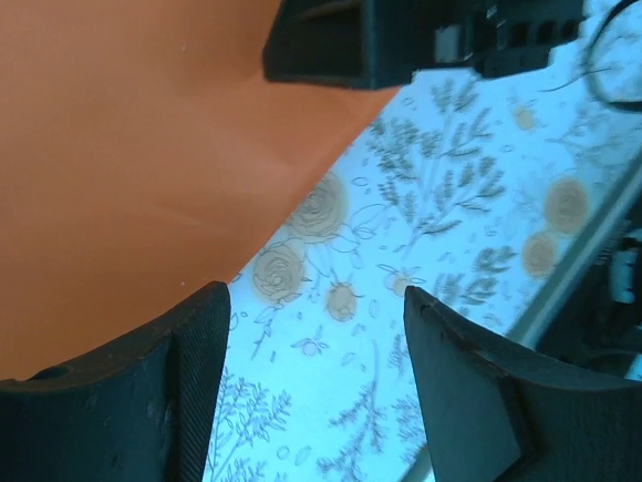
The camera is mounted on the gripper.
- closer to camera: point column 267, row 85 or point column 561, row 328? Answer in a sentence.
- Of point column 267, row 85 and point column 561, row 328, the shallower in depth is point column 267, row 85.
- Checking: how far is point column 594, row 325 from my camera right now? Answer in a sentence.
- The distance between the lens and point column 594, row 325 is 0.29 meters.
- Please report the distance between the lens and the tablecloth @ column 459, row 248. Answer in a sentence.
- The image puts the tablecloth @ column 459, row 248 at a depth of 0.27 meters.
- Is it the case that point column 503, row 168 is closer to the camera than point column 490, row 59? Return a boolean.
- false
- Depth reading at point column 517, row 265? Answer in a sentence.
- The camera sees point column 517, row 265 at a depth of 0.28 meters.
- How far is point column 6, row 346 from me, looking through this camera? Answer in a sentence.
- Along the camera's viewing axis, point column 6, row 346 is 0.18 meters out.
